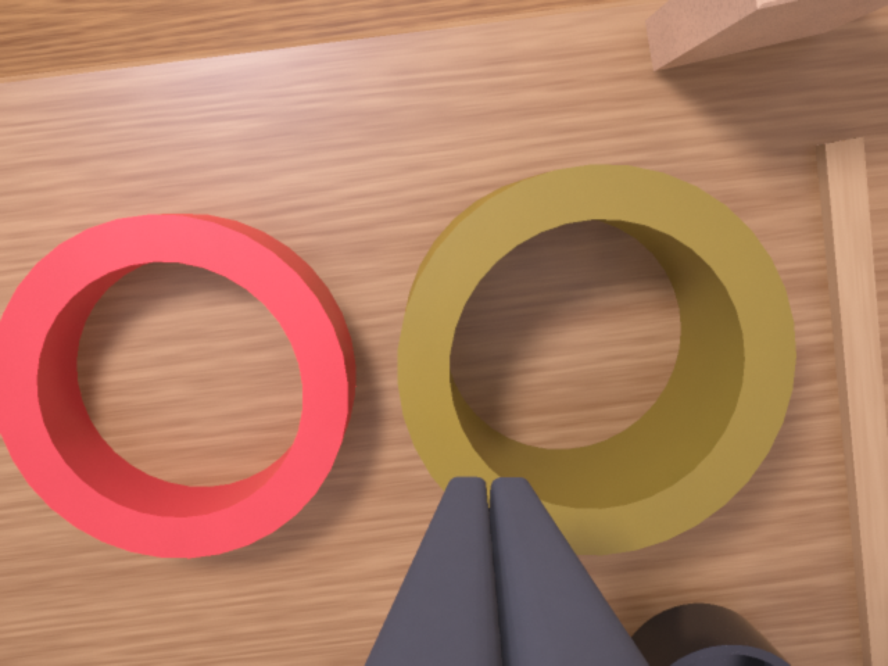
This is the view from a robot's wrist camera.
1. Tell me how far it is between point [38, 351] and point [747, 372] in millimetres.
194 millimetres
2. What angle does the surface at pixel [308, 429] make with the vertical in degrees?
90 deg
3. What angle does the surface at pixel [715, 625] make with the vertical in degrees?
4 deg
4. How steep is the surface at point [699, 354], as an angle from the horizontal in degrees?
90 deg
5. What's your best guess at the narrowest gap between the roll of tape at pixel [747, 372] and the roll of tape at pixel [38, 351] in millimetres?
16 millimetres
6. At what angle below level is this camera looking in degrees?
80 deg
